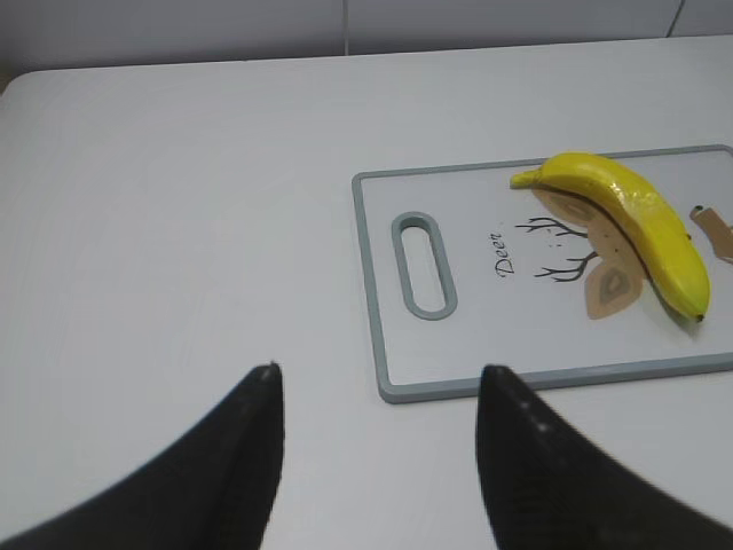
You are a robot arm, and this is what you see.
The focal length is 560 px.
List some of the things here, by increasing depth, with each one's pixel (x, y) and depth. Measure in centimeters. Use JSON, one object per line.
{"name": "yellow banana", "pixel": [677, 270], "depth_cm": 39.9}
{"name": "white cutting board", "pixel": [541, 328], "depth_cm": 40.3}

